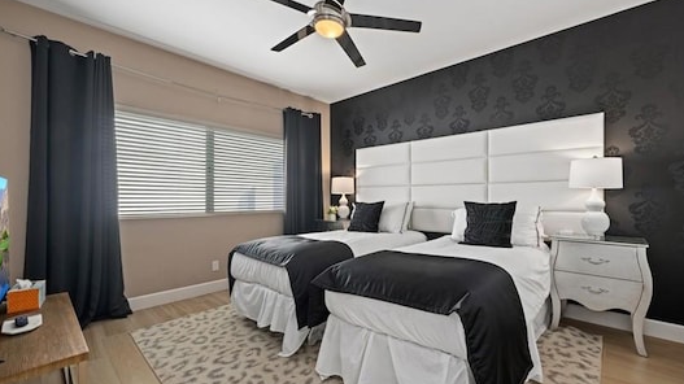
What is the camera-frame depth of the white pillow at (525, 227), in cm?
273.8
